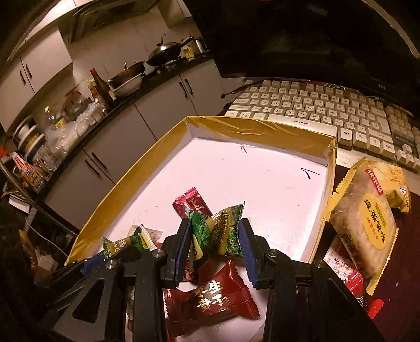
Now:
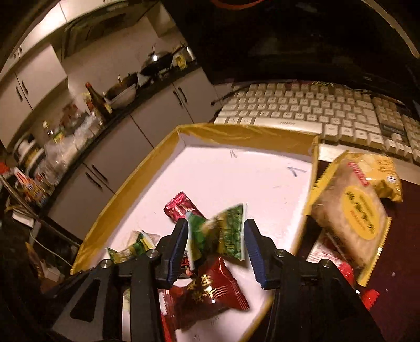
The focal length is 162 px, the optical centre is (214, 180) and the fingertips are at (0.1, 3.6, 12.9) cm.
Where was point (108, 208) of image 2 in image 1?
[106, 199]
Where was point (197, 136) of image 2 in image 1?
[207, 128]
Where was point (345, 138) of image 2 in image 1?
[358, 144]
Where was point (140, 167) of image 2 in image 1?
[144, 158]
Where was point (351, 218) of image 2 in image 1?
[367, 226]
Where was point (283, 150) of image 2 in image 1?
[297, 150]
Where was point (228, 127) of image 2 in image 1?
[241, 121]
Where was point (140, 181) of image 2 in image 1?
[142, 172]
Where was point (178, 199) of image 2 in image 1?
[189, 194]
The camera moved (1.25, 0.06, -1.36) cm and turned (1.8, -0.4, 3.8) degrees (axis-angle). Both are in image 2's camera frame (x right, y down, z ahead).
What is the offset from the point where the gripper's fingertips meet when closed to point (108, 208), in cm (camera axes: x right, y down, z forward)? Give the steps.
In image 1: (106, 199)
Lens distortion: too large to triangulate
Depth ≈ 20.1 cm
Right of the camera ≈ -15.7 cm
Down from the camera ≈ 4.1 cm
Offset = (right, down, depth) − fingertips = (-15.7, 4.1, 20.1) − (0.1, 3.6, 12.9) = (-15.8, 0.5, 7.2) cm
Between the fingers? no
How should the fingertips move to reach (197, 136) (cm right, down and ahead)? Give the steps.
In image 1: (207, 128)
Lens distortion: small
With the camera's turn undone = (207, 128) rotated by (-1.8, 0.4, -3.8) degrees = (205, 134)
Shift in x = 205 − 197 = 8 px, too small to triangulate
Depth ≈ 26.7 cm
Right of the camera ≈ -2.8 cm
Down from the camera ≈ -7.5 cm
Offset = (right, down, depth) − fingertips = (-2.8, -7.5, 26.7) − (0.1, 3.6, 12.9) = (-2.9, -11.1, 13.8) cm
Between the fingers? no
